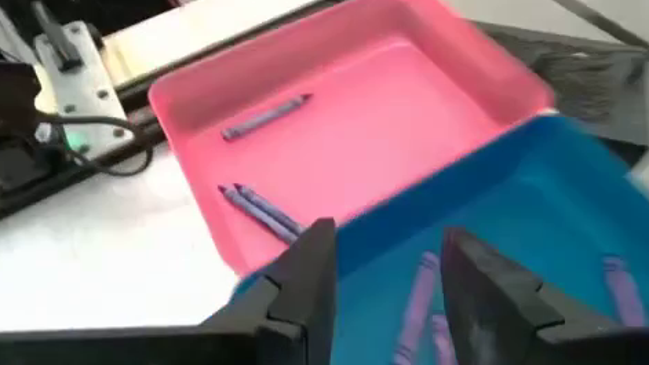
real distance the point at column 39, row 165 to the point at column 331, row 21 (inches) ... 10.5
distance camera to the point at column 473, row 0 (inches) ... 70.5
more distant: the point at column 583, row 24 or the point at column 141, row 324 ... point at column 583, row 24
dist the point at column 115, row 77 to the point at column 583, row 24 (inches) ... 69.5
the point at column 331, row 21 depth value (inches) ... 15.5
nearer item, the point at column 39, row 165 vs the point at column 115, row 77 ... point at column 39, row 165
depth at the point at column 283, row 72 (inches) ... 15.8
